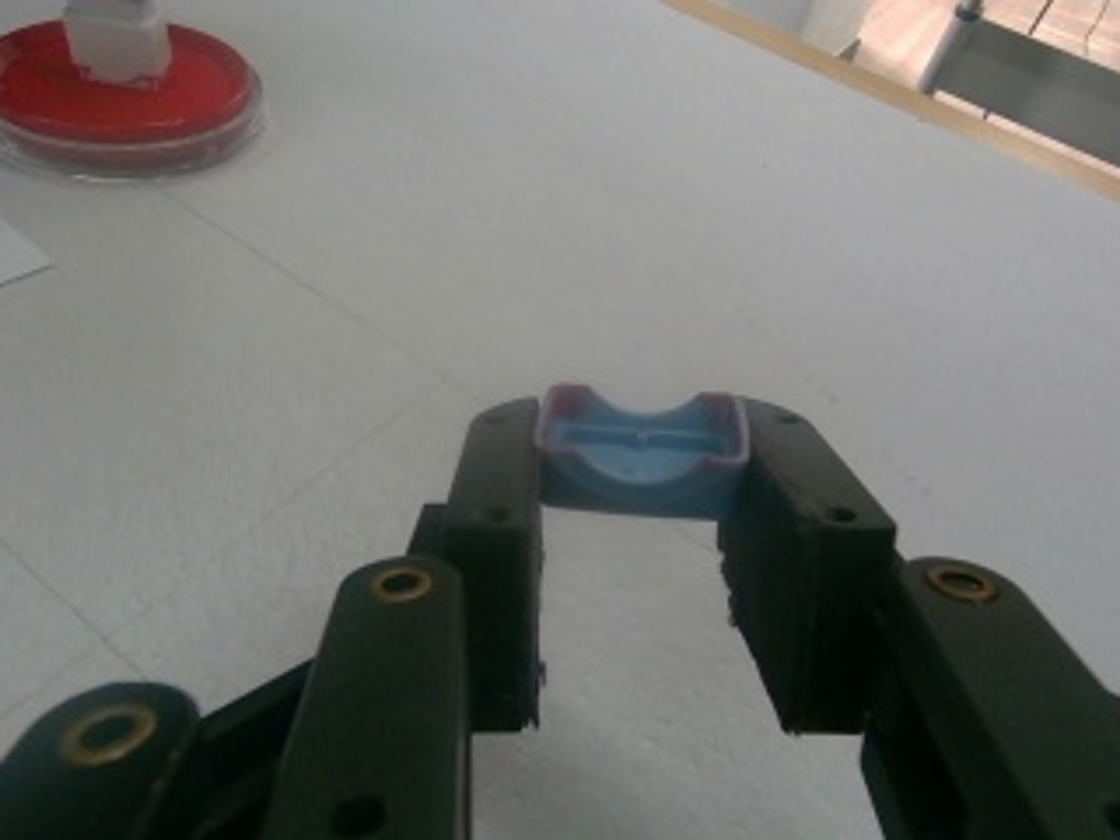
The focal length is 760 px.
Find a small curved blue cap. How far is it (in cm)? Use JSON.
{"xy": [642, 453], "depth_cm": 8.1}
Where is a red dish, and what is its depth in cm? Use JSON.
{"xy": [106, 96], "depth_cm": 22.5}
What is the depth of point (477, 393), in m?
0.19
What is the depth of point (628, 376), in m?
0.21
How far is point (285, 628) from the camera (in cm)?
14.1
